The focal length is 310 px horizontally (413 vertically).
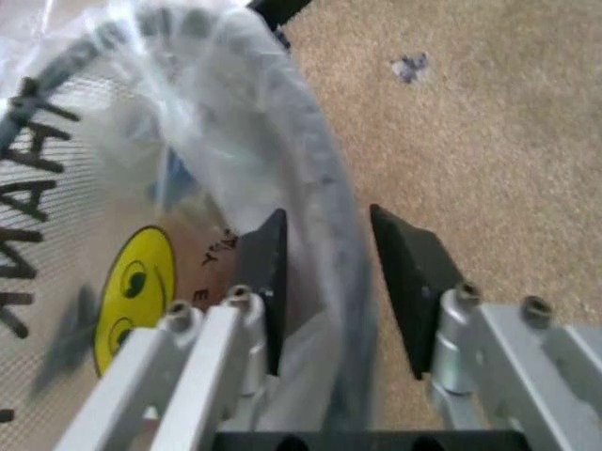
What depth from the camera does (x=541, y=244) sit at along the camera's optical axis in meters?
0.292

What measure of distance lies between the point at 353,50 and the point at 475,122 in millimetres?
166

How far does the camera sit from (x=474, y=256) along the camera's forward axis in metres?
0.310

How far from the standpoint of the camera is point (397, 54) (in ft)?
1.245

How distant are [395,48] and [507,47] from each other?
121mm

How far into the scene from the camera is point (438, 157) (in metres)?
0.340

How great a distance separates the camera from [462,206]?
12.70 inches

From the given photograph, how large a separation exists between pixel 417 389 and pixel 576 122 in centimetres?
25.4

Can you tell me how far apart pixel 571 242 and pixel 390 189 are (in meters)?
0.171

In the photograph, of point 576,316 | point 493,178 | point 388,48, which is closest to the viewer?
point 576,316

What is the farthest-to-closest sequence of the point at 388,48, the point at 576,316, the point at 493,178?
the point at 388,48 > the point at 493,178 > the point at 576,316

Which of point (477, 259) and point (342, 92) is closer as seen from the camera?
point (477, 259)

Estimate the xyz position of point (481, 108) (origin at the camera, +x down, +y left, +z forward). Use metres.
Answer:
(-0.098, -0.201, 0.334)

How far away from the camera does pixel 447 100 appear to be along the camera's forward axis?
0.349 metres

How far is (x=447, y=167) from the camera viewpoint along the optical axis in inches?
13.19

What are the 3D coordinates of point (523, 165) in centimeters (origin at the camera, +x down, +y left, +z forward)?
(-4.7, -23.1, 31.0)

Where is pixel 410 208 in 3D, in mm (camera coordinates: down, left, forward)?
(-16, -125, 340)

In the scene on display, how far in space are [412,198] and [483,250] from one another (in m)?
0.081

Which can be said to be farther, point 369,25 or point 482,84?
point 369,25

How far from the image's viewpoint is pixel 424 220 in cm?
33.3

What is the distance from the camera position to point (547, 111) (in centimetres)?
31.1

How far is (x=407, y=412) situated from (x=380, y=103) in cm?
26.3
